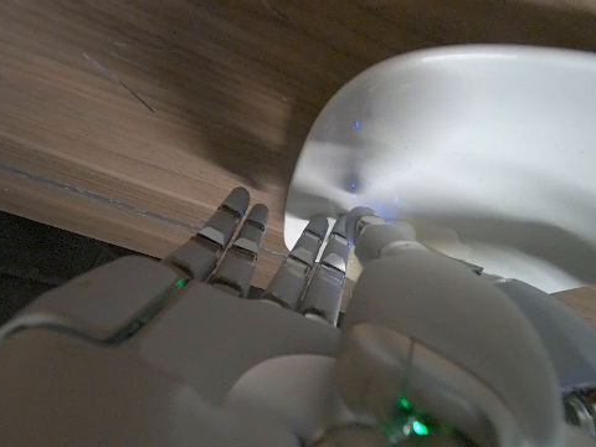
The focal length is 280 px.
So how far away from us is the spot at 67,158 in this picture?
23.8 cm or so.
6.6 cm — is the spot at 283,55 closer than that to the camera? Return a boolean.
false
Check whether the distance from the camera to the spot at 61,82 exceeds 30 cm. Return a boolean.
false
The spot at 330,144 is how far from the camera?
The camera is 11.8 cm from the spot at 330,144.
